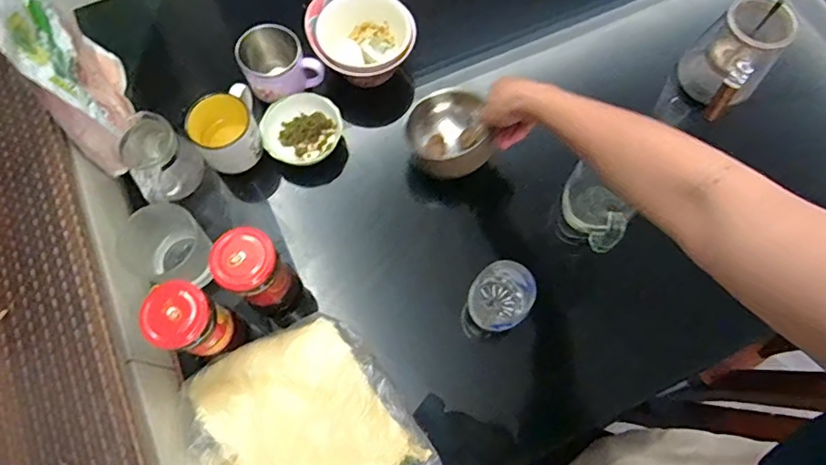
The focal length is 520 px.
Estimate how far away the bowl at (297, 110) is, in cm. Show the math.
Edges: (259, 128), (344, 128)
Actual size ≈ 11.6 cm
Size in the image = 344 - 259 = 85 px
Distance from the camera = focal length * actual size / size in the image = 520 * 11.6 / 85 = 71.0 cm
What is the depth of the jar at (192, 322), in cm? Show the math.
Edges: (139, 325), (234, 325)
Actual size ≈ 10.1 cm
Size in the image = 234 - 139 = 95 px
Distance from the camera = focal length * actual size / size in the image = 520 * 10.1 / 95 = 55.3 cm
